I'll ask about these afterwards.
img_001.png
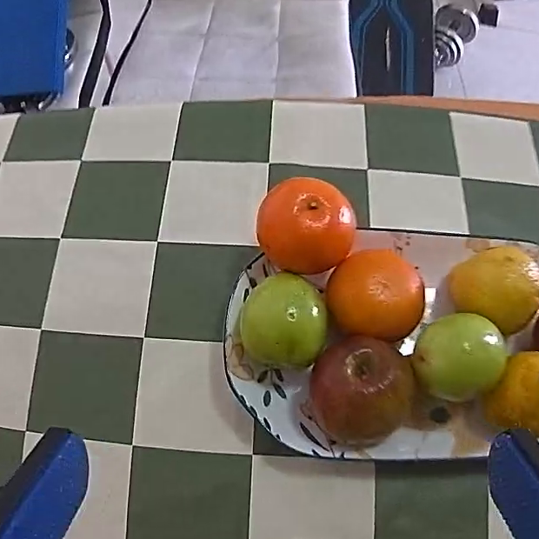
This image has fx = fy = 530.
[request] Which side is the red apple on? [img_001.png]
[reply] Right
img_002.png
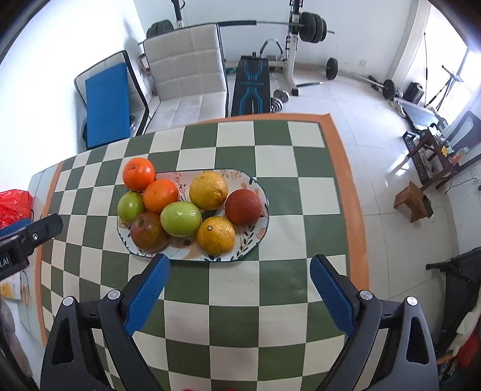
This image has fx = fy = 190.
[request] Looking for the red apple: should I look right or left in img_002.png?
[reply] Left
